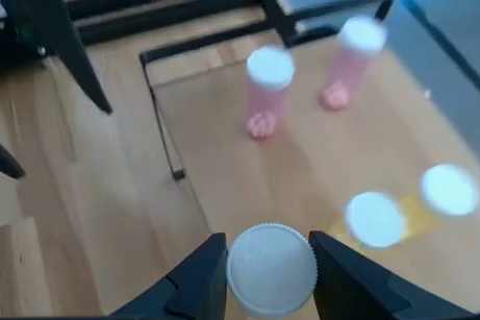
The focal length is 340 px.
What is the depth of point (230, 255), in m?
0.10
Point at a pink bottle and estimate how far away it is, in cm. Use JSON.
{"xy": [363, 34], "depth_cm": 20.0}
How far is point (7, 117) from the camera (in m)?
0.40
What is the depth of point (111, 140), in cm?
39.7
